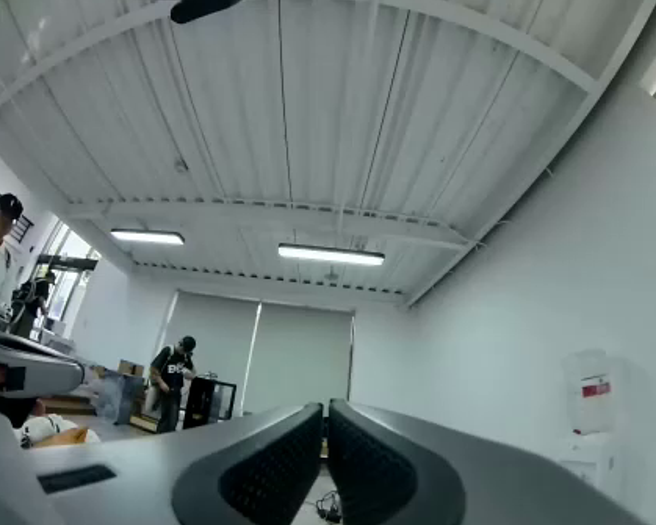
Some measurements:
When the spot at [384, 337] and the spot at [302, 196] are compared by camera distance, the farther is the spot at [384, 337].
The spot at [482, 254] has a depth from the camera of 7 ft.
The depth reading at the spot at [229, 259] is 12 ft.
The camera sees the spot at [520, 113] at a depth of 4 ft.
